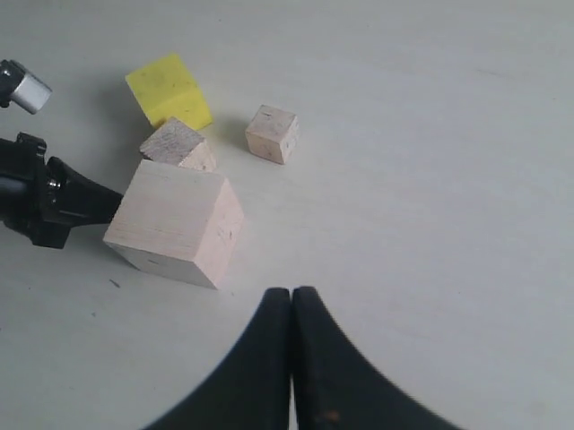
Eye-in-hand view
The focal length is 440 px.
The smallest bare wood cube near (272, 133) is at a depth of 43.6 cm.
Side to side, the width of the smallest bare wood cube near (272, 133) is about 5.3 cm.
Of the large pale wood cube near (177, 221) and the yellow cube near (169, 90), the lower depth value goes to the large pale wood cube.
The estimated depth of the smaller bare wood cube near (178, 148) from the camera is 41.9 cm.
